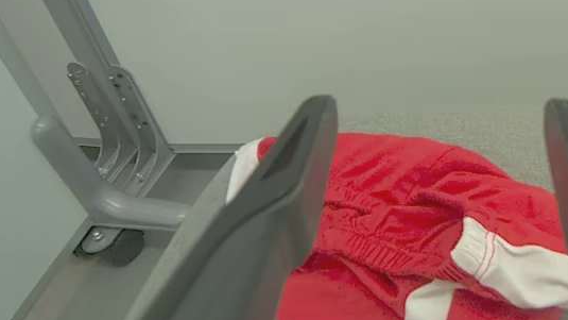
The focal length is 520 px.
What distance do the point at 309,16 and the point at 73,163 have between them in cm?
37.9

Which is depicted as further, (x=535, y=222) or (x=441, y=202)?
(x=441, y=202)

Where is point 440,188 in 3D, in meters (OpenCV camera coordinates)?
(0.091, 0.018, 0.299)

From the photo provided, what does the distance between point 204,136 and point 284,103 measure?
0.169m

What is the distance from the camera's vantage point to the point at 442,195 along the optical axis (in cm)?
26.8

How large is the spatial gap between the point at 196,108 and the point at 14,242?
0.289m

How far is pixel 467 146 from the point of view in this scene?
0.361 meters

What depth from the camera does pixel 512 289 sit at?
0.217m

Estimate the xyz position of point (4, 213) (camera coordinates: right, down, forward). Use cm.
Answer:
(-32.7, 5.9, 73.4)

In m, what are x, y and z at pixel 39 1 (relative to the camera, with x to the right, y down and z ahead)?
(-0.324, -0.218, 0.776)

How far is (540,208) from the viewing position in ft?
0.787

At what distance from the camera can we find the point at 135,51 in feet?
2.708

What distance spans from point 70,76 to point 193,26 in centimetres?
21.7

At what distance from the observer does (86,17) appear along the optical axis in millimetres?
801

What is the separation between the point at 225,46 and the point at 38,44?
252 mm

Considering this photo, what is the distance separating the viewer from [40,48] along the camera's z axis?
2.638ft

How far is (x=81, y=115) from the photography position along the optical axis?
876mm

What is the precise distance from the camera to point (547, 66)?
0.627 m

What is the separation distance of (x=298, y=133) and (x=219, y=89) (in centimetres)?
74.9
